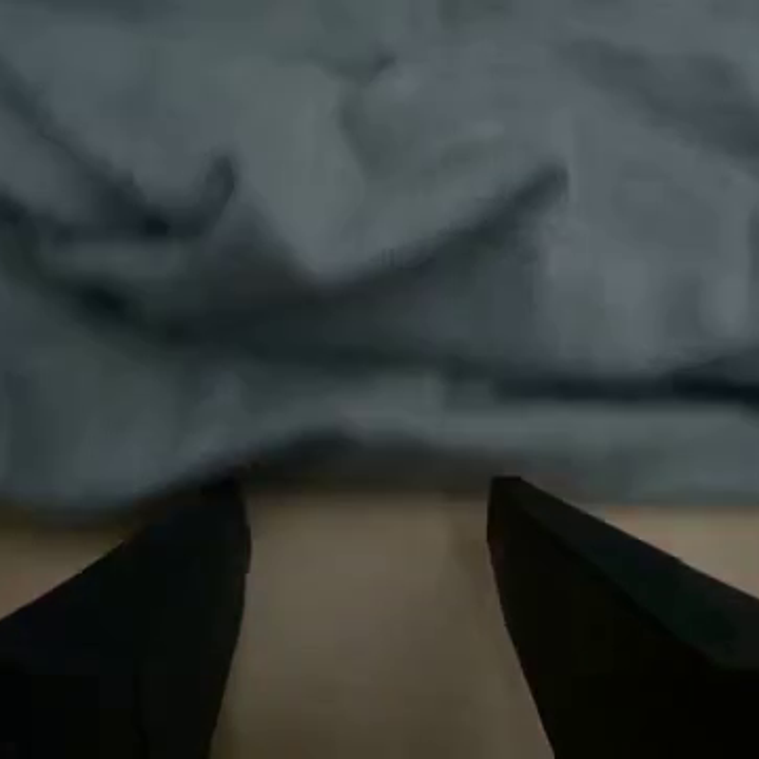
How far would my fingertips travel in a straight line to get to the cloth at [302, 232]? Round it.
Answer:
about 4 centimeters
